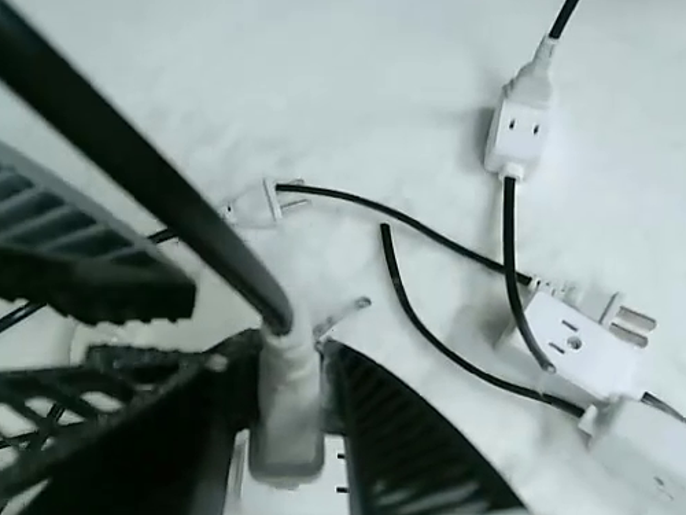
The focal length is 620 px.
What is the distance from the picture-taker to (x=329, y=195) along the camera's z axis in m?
0.300

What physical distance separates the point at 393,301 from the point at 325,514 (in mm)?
94

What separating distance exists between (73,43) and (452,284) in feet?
0.825

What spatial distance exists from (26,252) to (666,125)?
338 millimetres

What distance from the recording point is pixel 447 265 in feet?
0.944

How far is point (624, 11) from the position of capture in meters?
0.374

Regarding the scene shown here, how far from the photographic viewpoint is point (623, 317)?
0.264 metres

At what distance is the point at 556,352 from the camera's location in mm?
249

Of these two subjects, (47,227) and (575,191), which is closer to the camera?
(47,227)

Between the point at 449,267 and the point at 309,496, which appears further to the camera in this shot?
the point at 449,267

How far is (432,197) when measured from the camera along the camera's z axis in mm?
306

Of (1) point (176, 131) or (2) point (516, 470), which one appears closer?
(2) point (516, 470)

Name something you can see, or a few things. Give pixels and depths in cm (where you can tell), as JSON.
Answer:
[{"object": "black cord", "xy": [77, 111]}, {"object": "small loose plug", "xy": [254, 206], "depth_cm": 29.0}, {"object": "white outlet socket", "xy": [516, 127], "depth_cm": 30.8}, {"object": "white two-prong plug", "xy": [286, 415], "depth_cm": 11.9}]

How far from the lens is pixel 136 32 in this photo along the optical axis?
0.355m

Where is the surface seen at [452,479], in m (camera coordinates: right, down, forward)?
(0.016, 0.032, 0.091)

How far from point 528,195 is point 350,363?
207 millimetres

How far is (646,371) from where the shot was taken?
266mm

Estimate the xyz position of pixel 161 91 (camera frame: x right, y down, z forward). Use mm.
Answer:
(-99, -90, 334)
